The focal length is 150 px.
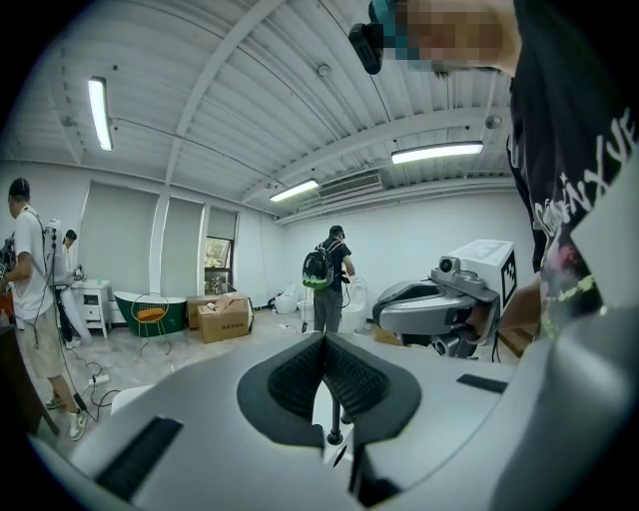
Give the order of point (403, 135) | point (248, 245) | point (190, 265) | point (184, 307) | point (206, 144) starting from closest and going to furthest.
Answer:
point (403, 135) < point (206, 144) < point (184, 307) < point (190, 265) < point (248, 245)

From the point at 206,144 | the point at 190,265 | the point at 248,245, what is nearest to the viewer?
the point at 206,144

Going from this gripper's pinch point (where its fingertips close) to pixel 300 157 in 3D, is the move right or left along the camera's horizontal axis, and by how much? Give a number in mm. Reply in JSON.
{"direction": "left", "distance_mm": 338}

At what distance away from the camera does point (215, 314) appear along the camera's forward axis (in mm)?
1957

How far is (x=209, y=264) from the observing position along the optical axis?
3.202 m

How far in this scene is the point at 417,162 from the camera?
2043 millimetres

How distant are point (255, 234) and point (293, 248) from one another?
3.861ft

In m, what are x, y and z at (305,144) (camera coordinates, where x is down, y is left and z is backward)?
(-1.665, 0.223, -1.918)

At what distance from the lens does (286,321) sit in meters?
3.129

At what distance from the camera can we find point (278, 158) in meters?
2.196

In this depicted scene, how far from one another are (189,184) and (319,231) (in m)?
3.263

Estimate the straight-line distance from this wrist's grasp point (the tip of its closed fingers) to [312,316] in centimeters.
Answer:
338.7

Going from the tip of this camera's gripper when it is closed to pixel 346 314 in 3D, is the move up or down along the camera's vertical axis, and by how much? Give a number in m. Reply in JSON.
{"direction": "down", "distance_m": 1.010}

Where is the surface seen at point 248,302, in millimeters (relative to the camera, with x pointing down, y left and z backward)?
(812, 1256, -2419)

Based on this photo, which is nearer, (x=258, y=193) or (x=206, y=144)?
(x=206, y=144)

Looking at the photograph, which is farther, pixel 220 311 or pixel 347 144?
pixel 220 311

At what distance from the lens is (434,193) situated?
2357 mm

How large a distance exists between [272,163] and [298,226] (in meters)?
2.235

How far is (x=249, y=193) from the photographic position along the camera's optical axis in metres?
3.128

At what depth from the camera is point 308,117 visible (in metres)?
1.440

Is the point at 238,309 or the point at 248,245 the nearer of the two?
the point at 238,309

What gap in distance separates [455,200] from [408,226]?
111.1 cm

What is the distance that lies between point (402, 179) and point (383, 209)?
74.5cm

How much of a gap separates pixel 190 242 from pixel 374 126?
403.1cm

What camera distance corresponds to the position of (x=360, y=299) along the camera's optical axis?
9.494 ft

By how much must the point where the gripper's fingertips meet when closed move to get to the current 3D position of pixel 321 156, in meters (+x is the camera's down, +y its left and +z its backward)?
(-1.540, -0.020, -1.873)

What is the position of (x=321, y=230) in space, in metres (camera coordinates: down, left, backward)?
(-0.703, -0.049, -3.941)
